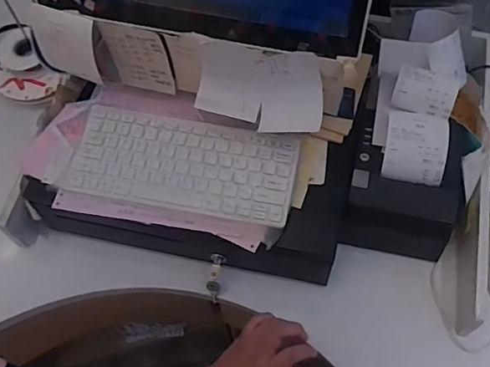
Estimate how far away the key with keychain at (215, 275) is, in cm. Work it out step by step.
Endpoints: (218, 254), (211, 301)
Actual size ≈ 6.7 cm
Apparent size = sqrt((218 - 211)^2 + (301 - 254)^2) = 48 px
Focal length ≈ 480 px
Distance from the camera = focal length * actual size / apparent size = 480 * 6.7 / 48 = 67.0 cm
